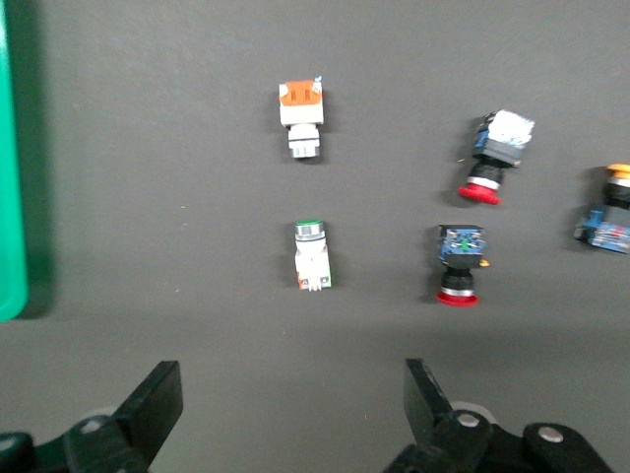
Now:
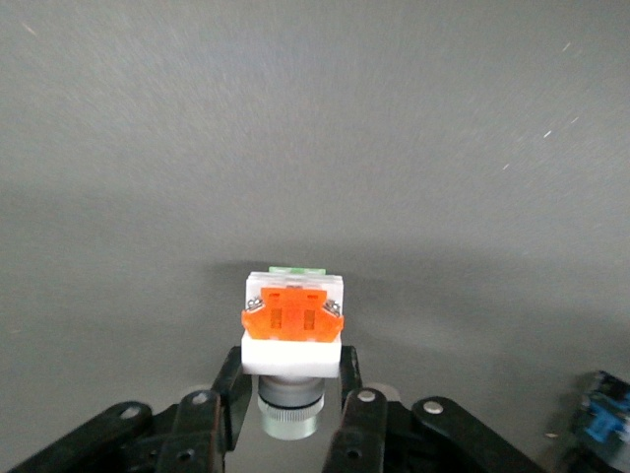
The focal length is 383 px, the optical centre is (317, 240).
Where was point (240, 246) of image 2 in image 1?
[267, 59]
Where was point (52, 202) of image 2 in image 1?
[166, 45]
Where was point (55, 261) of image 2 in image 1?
[170, 80]
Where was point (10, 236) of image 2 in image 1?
[146, 68]
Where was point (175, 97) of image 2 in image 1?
out of view
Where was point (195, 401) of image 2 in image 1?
on the gripper
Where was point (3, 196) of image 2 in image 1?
[141, 45]
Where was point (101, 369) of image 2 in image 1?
[198, 142]
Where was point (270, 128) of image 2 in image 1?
out of view
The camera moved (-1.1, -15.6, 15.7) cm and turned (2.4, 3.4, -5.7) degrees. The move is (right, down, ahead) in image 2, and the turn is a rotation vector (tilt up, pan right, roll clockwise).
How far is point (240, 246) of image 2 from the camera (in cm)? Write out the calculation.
In image 1: (267, 59)
Lens distortion: small
Without the rotation = (267, 59) rotated by (-2.4, -3.4, 5.7) degrees = (262, 72)
Disparity in y = 72 − 246 = -174 px
Pixels from centre = 72 − 240 = -168 px
Depth = (focal length × move down − pixels from centre × move ahead) ÷ disparity = (383 × (-15.6) − (-168) × 15.7) ÷ (-174) = (-5974.8 − (-2637.6)) ÷ (-174) = -3337.2 ÷ (-174) = 19.2 cm
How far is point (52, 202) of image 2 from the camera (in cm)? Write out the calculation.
In image 1: (166, 45)
Lens distortion: small
Without the rotation = (166, 45) rotated by (-2.4, -3.4, 5.7) degrees = (162, 45)
Disparity in y = 45 − 202 = -157 px
Pixels from centre = 45 − 240 = -195 px
Depth = (focal length × move down − pixels from centre × move ahead) ÷ disparity = (383 × (-15.6) − (-195) × 15.7) ÷ (-157) = (-5974.8 − (-3061.5)) ÷ (-157) = -2913.3 ÷ (-157) = 18.6 cm
